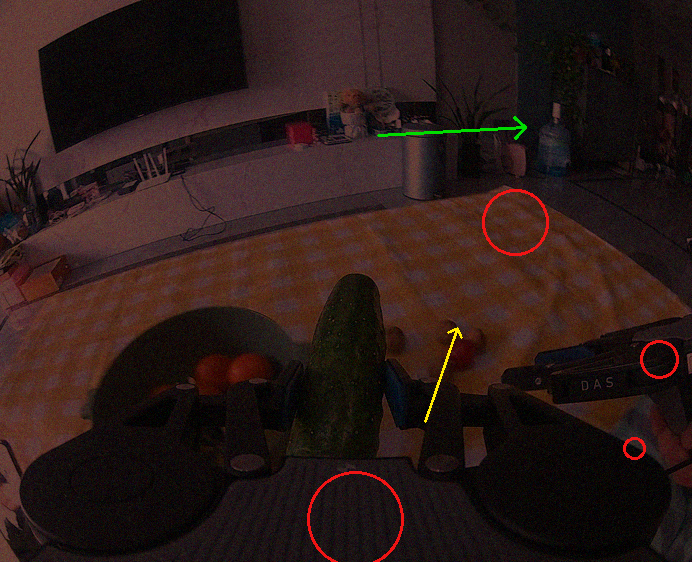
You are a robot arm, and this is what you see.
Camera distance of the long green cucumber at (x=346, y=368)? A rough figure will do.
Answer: 13 centimetres
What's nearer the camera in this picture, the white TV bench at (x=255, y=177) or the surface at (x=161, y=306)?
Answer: the surface at (x=161, y=306)
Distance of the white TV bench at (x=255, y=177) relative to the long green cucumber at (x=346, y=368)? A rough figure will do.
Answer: 169 centimetres
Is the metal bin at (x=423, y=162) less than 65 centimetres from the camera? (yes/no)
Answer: no
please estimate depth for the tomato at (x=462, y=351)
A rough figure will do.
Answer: 33 centimetres
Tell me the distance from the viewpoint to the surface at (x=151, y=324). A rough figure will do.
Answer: 43 centimetres
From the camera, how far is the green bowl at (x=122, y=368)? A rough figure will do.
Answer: 27 centimetres
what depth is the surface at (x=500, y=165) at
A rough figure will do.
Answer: 205 centimetres
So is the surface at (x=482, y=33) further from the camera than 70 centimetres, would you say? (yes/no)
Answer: yes
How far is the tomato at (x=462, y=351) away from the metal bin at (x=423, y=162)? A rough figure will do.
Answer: 151 centimetres
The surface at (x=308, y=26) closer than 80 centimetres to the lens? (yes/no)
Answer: no
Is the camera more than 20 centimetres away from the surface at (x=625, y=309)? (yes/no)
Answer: yes
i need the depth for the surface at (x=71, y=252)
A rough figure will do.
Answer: 144 centimetres
